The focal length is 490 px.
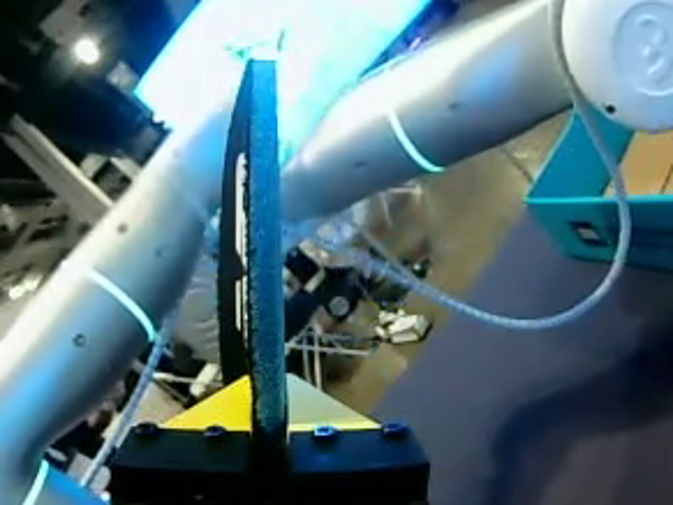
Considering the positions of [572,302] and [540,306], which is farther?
[540,306]

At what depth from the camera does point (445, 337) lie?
36.97 inches

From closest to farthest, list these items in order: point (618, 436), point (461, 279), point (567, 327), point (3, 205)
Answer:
point (618, 436) < point (567, 327) < point (461, 279) < point (3, 205)

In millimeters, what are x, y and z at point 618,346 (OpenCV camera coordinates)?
(375, 131, 561)

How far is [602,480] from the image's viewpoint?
0.444 meters

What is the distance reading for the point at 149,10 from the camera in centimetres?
579.0

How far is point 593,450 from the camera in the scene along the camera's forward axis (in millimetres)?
486

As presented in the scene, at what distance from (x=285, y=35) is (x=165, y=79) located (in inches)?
19.63

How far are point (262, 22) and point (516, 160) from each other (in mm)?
2013

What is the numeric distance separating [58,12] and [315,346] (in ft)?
16.283

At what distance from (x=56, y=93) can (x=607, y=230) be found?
6820 millimetres

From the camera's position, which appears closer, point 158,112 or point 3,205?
point 158,112

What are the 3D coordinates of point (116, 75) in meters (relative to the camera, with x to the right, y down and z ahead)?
(-3.142, -2.529, 6.177)

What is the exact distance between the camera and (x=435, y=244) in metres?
3.297

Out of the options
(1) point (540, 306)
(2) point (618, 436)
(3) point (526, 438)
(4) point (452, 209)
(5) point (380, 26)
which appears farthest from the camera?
(4) point (452, 209)

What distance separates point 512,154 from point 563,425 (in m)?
2.838

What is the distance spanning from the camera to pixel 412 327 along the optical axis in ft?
8.820

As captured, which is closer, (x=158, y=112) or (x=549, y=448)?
(x=549, y=448)

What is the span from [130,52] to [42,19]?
1617 mm

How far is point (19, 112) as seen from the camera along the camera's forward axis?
5.262m

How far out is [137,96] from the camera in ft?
5.643

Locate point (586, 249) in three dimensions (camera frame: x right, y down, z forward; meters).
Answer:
(0.397, 0.004, 0.702)

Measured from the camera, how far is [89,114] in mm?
6323
